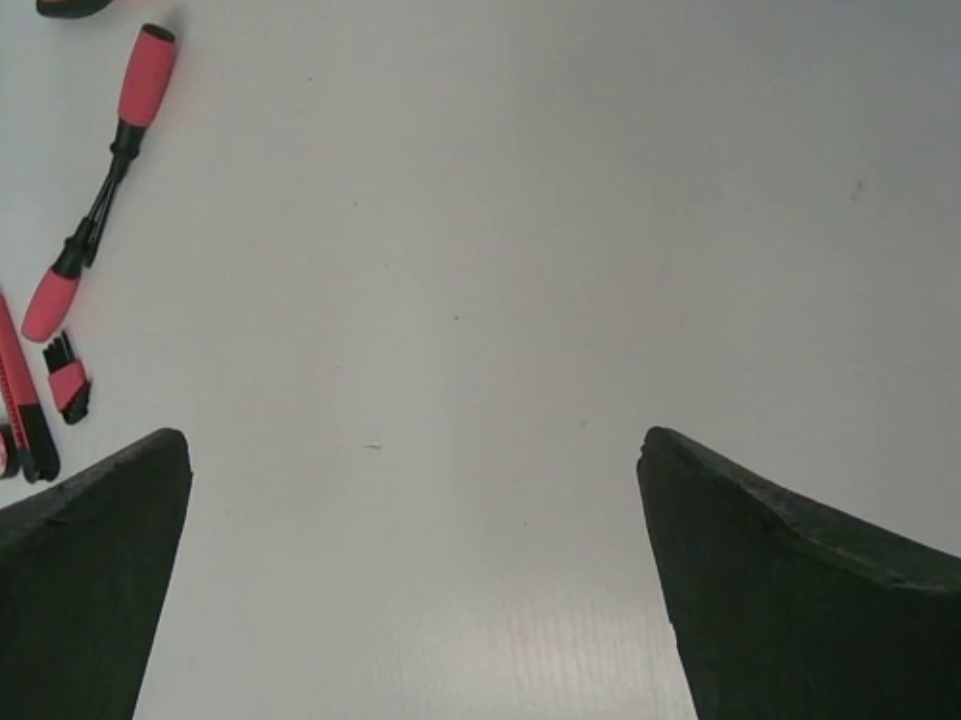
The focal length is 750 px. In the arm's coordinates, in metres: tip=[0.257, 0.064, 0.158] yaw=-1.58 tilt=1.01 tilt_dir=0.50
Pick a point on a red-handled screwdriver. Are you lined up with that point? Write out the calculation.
Red-handled screwdriver: at (152, 60)
Going straight down, the gripper lands at: (670, 384)
Offset right in the image ≈ -0.286 m
Offset up in the image ≈ 0.166 m
Image right, in the arm's axes = (cos(yaw), sin(yaw)) = (cos(-1.58), sin(-1.58)) = (-0.009, -1.000)
Image up, in the arm's axes = (-sin(yaw), cos(yaw)) = (1.000, -0.009)
Move = offset right × image right + offset up × image up = -0.286 × (-0.009, -1.000) + 0.166 × (1.000, -0.009) = (0.169, 0.285) m
Target = tip + move = (0.257, 0.064) + (0.169, 0.285) = (0.426, 0.349) m
Length of the move = √(0.169² + 0.285²) = 0.331 m
Lined up (within 0.02 m)? 0.331 ≥ 0.02, so no
